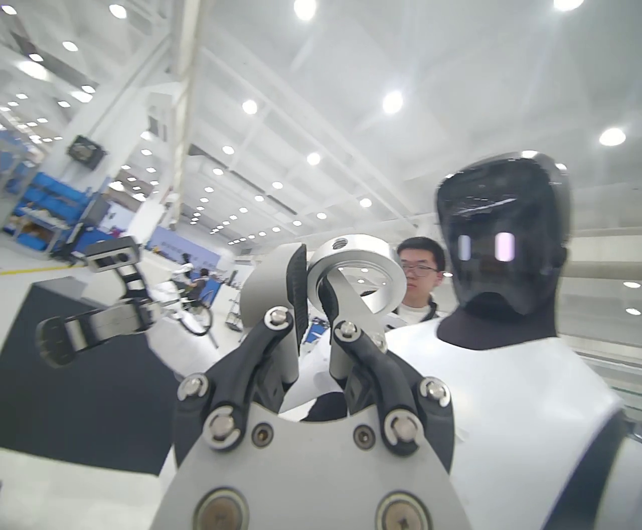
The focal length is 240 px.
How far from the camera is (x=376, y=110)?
419.8 cm

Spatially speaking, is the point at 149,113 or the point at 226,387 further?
the point at 149,113

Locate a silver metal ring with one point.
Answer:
(351,249)

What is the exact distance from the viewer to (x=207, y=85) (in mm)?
4801

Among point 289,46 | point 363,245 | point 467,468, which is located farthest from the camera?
point 289,46

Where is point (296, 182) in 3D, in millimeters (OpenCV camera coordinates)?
(-457, -2329, 6536)

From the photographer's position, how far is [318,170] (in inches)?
229.49

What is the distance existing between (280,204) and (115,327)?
306.99 inches

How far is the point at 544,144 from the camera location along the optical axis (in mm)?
3533

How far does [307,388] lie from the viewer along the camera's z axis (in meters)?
0.490

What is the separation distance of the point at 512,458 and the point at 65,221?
6584 mm

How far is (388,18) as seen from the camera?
9.764 feet

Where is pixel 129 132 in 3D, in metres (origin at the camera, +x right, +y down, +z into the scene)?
(-3.673, -2.709, 4.560)

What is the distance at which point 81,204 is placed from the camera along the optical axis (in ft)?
14.296

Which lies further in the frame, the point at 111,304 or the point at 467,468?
the point at 111,304

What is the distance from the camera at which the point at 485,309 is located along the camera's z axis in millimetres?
337

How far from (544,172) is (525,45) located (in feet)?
14.034

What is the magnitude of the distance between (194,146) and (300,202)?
3.461 metres
